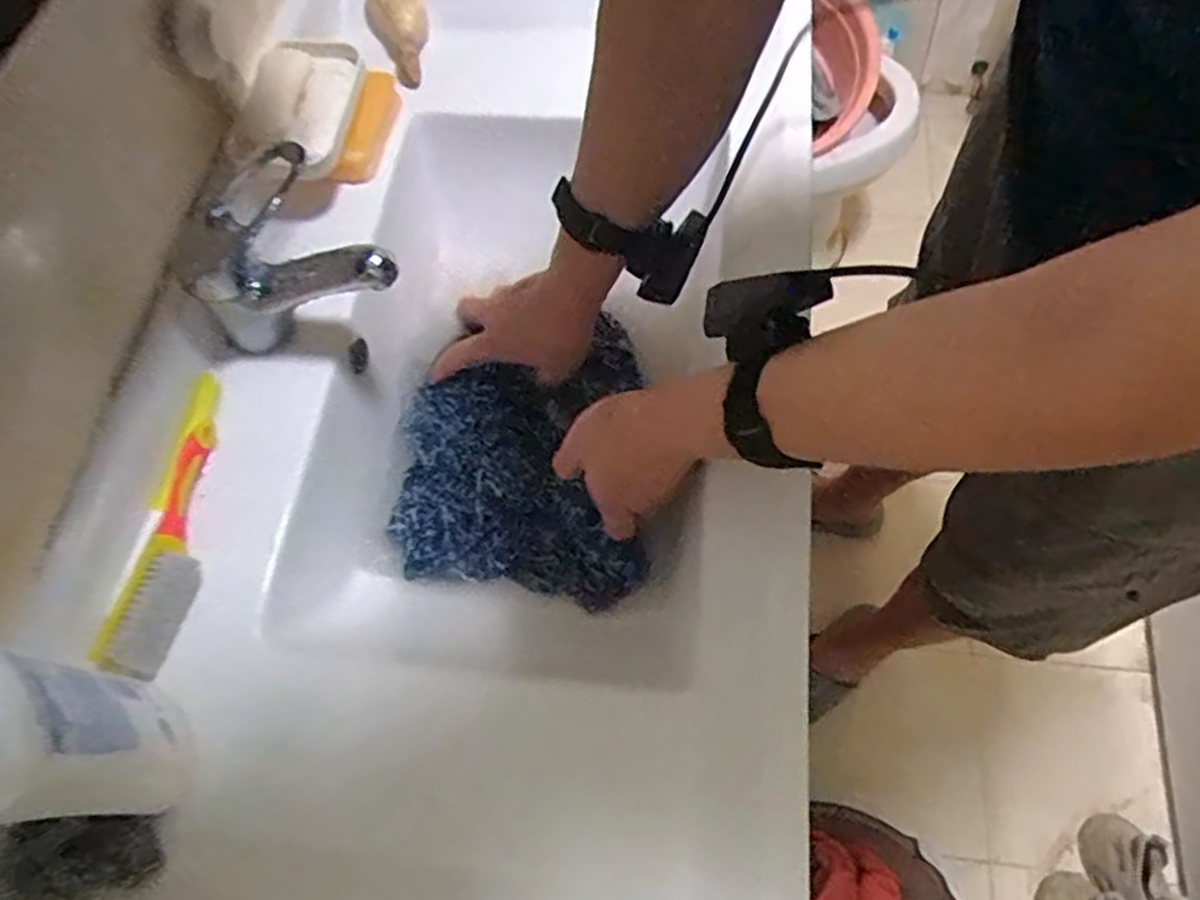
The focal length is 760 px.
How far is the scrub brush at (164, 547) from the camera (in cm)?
51.4
